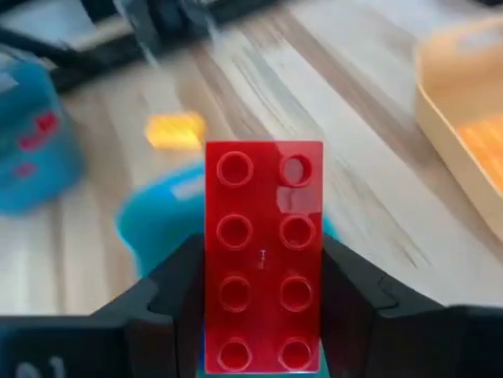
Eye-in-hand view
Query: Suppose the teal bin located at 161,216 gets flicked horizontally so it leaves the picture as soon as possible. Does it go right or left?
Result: left
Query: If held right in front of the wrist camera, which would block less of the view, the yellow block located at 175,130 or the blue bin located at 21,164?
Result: the yellow block
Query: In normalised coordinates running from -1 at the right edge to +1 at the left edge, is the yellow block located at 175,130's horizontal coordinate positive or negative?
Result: positive
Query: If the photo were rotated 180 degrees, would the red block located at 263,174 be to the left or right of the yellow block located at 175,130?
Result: left
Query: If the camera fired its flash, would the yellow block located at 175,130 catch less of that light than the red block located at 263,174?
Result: yes
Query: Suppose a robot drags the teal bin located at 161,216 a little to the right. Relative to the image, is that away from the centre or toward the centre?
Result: toward the centre
